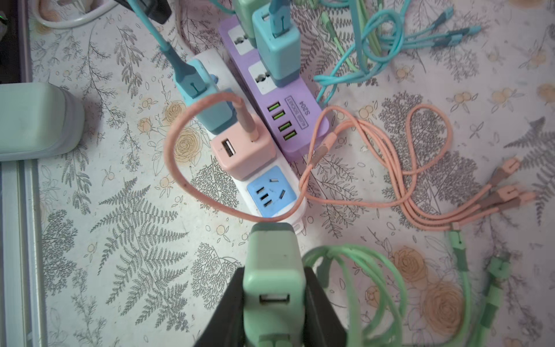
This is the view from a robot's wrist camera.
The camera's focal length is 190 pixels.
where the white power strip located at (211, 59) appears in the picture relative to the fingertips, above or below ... above
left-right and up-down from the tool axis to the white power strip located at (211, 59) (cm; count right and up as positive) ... [-6.4, 9.2]
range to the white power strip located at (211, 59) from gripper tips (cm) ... 20.4
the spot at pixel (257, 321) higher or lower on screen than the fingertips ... lower
